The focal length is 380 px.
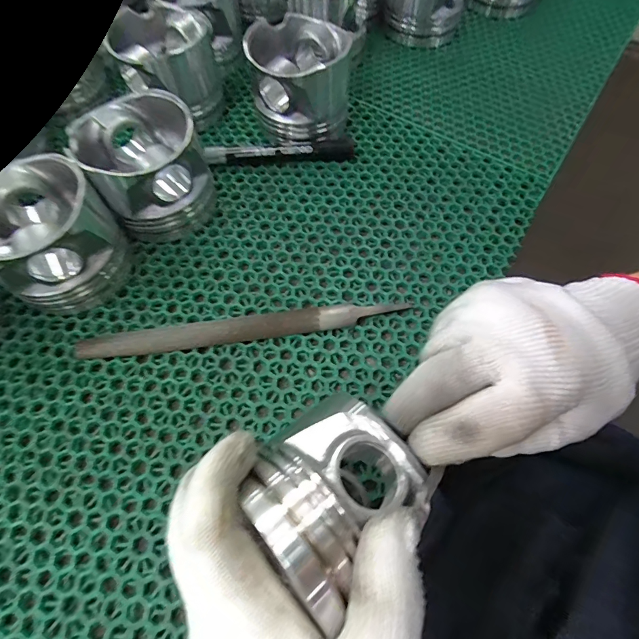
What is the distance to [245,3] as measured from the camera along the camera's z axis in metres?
0.434

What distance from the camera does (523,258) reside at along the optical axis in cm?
50.9

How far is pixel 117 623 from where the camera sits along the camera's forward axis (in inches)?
8.20

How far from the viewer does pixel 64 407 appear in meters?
0.258

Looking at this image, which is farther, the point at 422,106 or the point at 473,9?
the point at 473,9

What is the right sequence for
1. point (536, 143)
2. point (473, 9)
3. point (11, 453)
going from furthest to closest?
point (473, 9) > point (536, 143) > point (11, 453)

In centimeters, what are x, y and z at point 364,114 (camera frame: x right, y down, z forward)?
(4.5, -20.4, 38.4)

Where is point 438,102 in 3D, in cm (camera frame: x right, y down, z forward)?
(12.4, -22.7, 40.1)

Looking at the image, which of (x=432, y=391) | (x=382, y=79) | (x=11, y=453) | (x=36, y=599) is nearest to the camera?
(x=432, y=391)

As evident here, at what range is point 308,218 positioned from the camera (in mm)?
329

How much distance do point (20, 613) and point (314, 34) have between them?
1.485ft

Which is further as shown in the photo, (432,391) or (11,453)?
(11,453)

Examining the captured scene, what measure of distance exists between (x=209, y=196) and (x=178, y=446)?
0.681ft

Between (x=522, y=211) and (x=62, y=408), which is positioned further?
(x=522, y=211)

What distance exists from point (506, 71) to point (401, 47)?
120 mm

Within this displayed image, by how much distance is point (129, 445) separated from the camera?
248mm

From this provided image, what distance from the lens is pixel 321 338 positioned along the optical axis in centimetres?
28.1

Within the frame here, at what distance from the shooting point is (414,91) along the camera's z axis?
1.350 ft

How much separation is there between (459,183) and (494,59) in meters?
0.199

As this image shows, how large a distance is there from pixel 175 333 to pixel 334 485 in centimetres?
17.4

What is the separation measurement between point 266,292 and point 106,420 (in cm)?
14.0

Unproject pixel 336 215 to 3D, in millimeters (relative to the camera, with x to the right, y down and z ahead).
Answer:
(14, -89, 330)

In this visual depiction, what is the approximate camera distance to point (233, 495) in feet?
0.487
